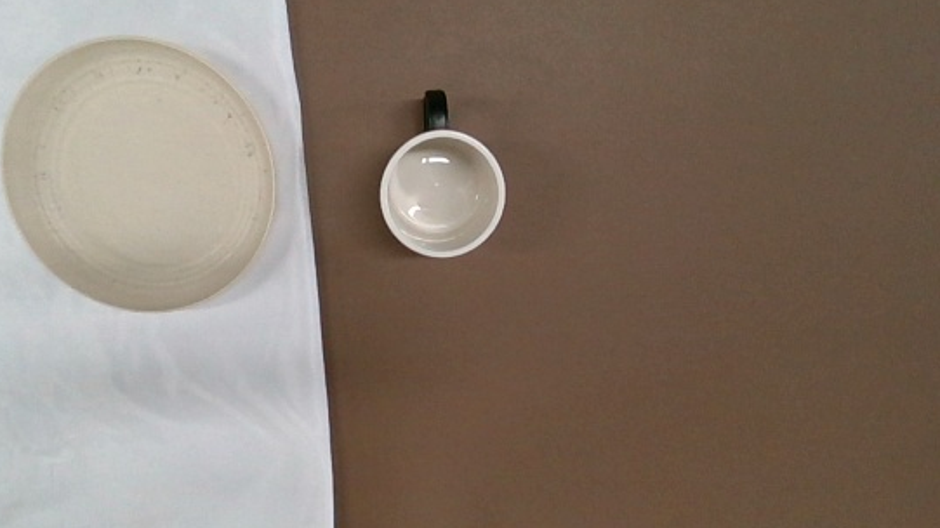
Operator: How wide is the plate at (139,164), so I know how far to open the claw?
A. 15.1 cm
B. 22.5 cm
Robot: B
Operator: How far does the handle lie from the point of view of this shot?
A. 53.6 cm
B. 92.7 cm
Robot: A
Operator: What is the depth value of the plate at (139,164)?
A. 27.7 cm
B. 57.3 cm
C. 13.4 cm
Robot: B
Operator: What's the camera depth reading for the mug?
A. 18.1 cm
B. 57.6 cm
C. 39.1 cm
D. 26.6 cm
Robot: B
